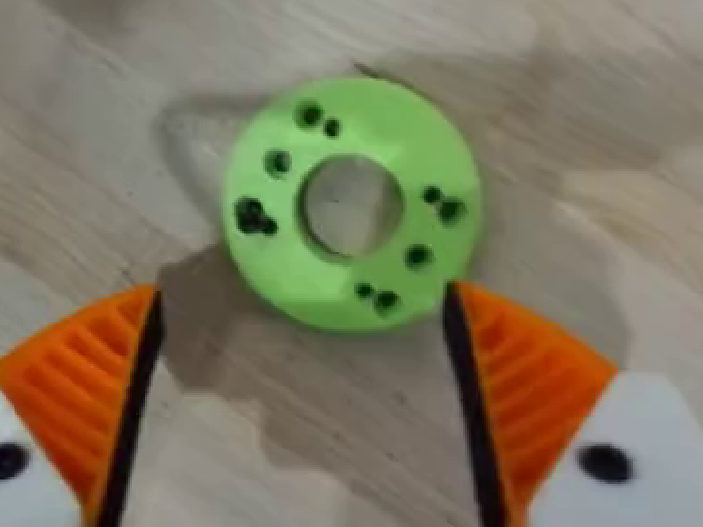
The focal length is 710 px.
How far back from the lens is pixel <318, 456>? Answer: Somewhere near 0.281 meters.
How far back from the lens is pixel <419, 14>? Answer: Somewhere near 0.254 meters.
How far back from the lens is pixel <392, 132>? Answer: Somewhere near 0.240 meters.
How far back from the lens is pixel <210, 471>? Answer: Somewhere near 0.283 meters.
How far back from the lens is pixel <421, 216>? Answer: Somewhere near 0.244 meters.
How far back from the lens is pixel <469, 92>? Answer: Somewhere near 0.258 meters.
